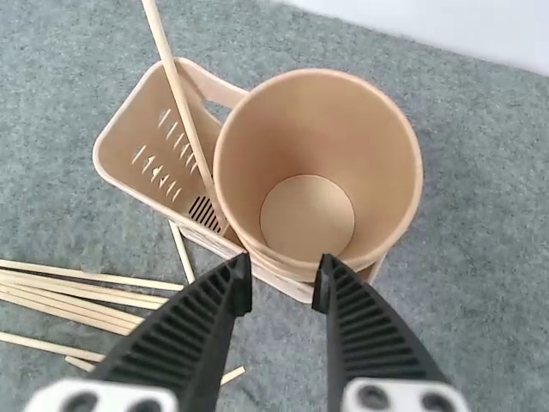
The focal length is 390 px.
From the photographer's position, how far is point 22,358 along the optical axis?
326 millimetres

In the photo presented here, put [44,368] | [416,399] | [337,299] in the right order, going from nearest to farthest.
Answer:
[416,399] < [337,299] < [44,368]

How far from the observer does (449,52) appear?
388 mm

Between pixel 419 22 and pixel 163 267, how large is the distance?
32.6 cm

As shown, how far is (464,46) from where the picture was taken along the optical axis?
37.5cm

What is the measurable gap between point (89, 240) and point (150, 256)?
5.7 centimetres

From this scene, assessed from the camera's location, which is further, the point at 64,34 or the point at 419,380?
the point at 64,34

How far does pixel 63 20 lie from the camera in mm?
415

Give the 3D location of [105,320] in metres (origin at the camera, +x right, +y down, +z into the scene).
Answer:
(-0.137, 0.098, 0.325)

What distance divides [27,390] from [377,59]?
1.428ft

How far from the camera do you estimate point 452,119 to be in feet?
1.226

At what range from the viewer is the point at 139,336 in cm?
9.1

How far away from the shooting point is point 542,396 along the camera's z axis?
11.72 inches

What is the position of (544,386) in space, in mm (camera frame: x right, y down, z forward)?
(212, 143, 299)

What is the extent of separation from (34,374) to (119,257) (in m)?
0.115

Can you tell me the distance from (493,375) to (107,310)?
31.3 cm

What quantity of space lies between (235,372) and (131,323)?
0.310ft

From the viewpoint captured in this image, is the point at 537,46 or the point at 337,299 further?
the point at 537,46

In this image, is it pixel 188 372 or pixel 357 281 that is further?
pixel 357 281

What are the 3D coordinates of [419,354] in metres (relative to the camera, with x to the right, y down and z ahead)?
(0.033, 0.034, 0.089)

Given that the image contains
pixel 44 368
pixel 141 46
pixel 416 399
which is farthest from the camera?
pixel 141 46

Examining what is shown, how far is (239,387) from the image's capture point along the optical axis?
309mm

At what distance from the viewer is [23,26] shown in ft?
1.362
